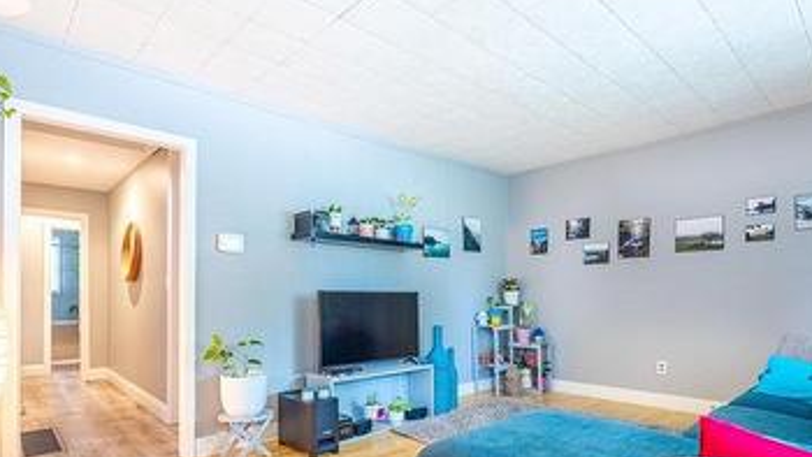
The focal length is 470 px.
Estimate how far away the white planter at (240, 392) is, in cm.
299.2
